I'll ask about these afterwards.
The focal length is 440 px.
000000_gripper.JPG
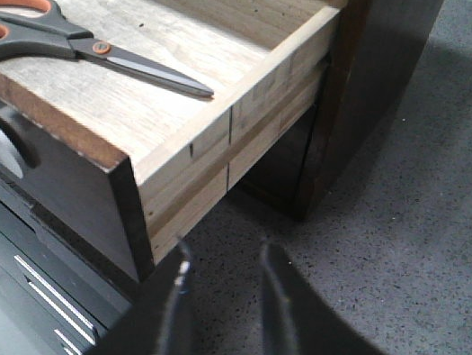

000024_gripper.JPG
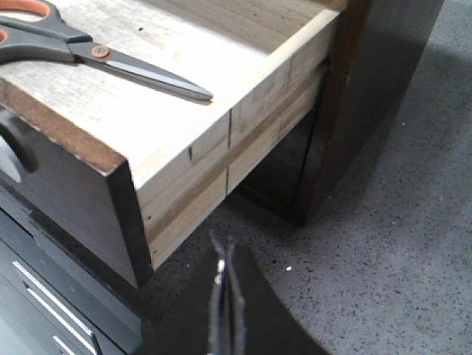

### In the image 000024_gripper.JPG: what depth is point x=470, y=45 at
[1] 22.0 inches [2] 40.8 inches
[1] 22.0 inches

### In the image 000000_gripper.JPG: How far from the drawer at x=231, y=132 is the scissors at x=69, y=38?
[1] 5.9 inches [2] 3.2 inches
[1] 5.9 inches

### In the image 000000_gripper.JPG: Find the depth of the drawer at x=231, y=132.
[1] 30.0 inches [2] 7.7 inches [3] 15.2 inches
[2] 7.7 inches

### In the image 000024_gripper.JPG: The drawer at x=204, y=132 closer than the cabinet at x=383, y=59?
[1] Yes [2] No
[1] Yes

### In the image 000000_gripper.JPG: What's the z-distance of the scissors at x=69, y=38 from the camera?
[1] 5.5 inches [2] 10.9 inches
[2] 10.9 inches

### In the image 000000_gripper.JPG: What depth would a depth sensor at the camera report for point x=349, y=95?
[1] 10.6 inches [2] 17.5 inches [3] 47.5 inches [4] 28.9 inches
[1] 10.6 inches

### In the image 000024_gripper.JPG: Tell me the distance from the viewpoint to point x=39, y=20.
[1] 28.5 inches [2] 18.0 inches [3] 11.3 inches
[3] 11.3 inches

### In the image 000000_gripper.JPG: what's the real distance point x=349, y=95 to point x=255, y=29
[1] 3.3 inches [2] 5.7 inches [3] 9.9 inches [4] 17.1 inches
[1] 3.3 inches

